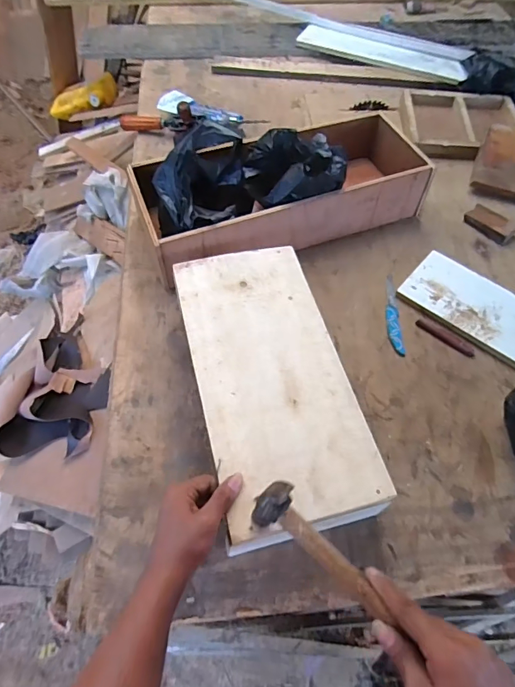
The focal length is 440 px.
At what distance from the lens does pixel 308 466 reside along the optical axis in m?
0.529

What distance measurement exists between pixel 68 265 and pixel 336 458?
1.113 meters

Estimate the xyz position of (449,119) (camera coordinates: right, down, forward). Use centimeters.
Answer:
(47.5, -55.5, 107.9)

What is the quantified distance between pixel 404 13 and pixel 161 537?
1.760 metres

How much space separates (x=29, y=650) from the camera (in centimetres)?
125.2

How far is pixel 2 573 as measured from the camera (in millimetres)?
1350

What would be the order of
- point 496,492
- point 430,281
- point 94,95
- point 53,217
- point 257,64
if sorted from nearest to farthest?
point 496,492, point 430,281, point 257,64, point 53,217, point 94,95

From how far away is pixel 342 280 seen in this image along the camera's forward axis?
2.744 ft

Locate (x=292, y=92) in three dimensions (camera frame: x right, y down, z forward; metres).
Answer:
(0.095, -0.676, 1.175)

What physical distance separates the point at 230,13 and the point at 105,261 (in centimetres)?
93.3

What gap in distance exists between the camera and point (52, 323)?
1.375 m

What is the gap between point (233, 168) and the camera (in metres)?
0.784

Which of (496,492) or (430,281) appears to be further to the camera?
(430,281)

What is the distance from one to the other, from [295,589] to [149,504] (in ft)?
0.717

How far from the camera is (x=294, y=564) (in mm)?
559

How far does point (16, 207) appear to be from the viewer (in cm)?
217.2

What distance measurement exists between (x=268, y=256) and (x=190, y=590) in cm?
49.1

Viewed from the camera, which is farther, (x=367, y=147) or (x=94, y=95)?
(x=94, y=95)

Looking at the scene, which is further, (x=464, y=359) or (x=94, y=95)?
(x=94, y=95)

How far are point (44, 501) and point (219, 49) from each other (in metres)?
1.265

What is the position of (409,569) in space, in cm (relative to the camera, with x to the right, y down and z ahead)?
(19.6, 29.2, 56.3)

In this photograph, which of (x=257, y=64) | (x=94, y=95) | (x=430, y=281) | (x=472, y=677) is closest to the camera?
(x=472, y=677)

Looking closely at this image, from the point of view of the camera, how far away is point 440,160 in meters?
1.062
